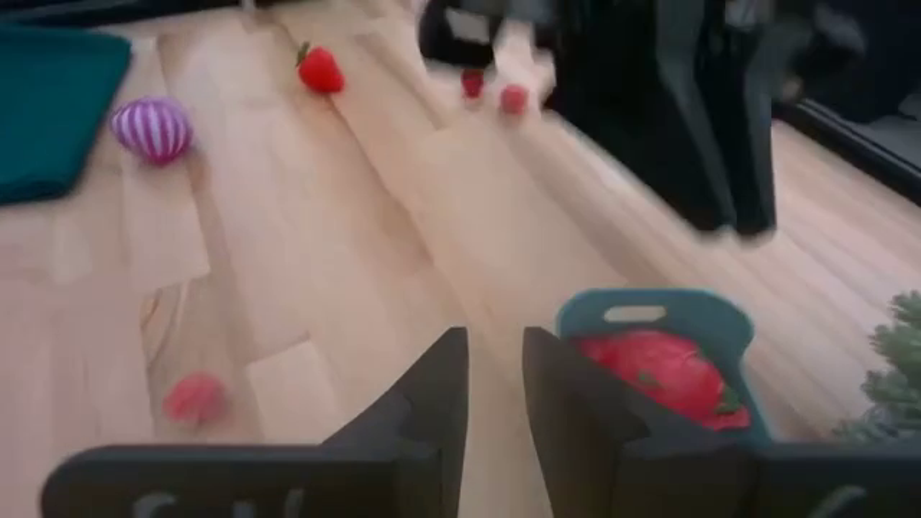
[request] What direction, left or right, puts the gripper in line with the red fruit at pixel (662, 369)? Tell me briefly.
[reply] It's right for the red fruit at pixel (662, 369).
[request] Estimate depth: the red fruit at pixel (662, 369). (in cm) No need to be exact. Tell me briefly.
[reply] I'd say 22 cm.
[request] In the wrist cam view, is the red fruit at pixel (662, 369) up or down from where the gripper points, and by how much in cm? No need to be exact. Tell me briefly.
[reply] The red fruit at pixel (662, 369) is 7 cm down.
